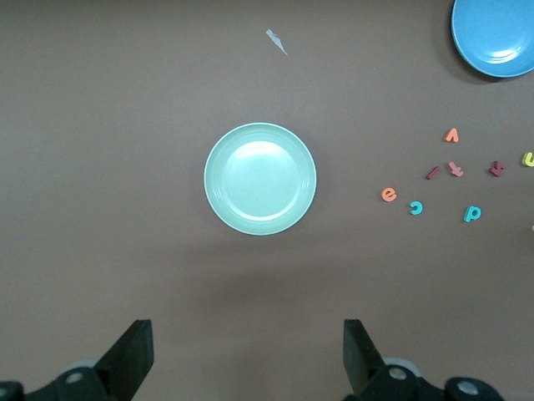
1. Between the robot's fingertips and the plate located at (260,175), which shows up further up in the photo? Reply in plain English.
In the photo, the plate located at (260,175) appears further up.
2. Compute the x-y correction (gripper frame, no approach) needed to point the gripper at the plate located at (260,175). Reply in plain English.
It's 0.6 centimeters to the left and 7.6 centimeters up.
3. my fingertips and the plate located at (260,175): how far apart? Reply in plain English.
Looks like 43.8 centimeters.
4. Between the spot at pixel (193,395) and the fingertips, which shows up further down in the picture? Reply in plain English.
The spot at pixel (193,395) is further down in the picture.
